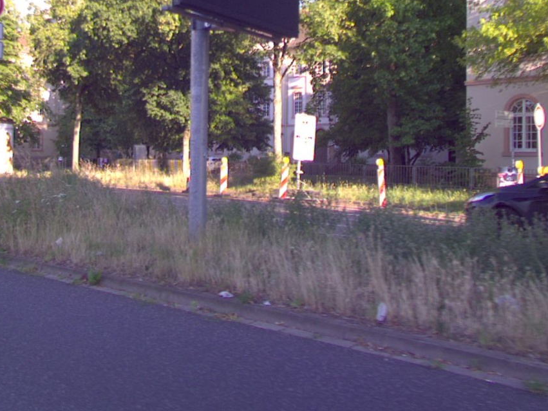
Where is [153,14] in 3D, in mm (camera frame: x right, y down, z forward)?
(-4979, -7649, 25597)

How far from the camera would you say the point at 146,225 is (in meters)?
8.42

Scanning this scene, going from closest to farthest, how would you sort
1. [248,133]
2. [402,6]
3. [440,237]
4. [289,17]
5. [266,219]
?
1. [440,237]
2. [289,17]
3. [266,219]
4. [402,6]
5. [248,133]

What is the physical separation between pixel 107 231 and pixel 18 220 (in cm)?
140

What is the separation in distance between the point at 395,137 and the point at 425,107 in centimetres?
193

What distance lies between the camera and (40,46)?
3157cm

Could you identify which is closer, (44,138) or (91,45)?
(91,45)

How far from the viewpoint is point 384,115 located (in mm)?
36586

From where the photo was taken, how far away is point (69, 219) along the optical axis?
8.50 m

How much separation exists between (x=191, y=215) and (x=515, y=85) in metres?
21.0

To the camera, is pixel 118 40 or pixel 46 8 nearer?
pixel 118 40

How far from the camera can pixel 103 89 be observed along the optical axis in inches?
1434

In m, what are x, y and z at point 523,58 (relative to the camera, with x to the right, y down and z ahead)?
(8.08, -4.66, 21.45)

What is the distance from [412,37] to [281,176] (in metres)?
12.6

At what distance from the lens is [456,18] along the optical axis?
1360 inches

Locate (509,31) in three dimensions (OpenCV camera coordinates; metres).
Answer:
(6.46, -4.68, 18.06)

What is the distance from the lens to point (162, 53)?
3109cm

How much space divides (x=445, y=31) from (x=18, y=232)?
2820cm

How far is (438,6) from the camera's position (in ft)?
113

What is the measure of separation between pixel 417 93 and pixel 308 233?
23604 mm

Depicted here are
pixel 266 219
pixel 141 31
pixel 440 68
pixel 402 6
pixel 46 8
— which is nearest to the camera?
pixel 266 219

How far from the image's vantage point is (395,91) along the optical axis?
30456 millimetres
